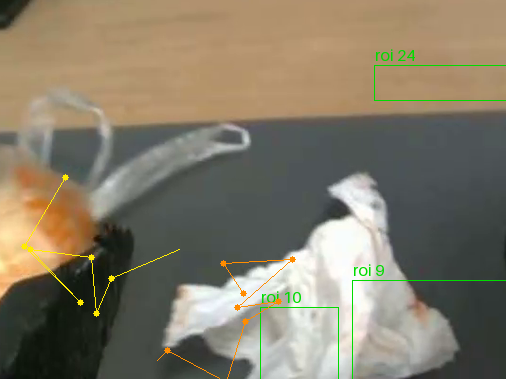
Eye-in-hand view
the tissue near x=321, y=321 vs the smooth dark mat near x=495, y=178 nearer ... the tissue
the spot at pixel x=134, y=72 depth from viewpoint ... 37.3 centimetres
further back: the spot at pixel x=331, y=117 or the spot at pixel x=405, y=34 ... the spot at pixel x=405, y=34
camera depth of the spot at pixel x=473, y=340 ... 18.7 centimetres
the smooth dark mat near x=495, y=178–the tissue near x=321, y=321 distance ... 13.7 centimetres
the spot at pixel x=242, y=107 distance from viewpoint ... 33.1 centimetres
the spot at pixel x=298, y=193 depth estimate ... 26.5 centimetres
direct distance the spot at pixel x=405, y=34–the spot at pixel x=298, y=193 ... 17.9 centimetres
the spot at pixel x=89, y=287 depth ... 10.5 centimetres
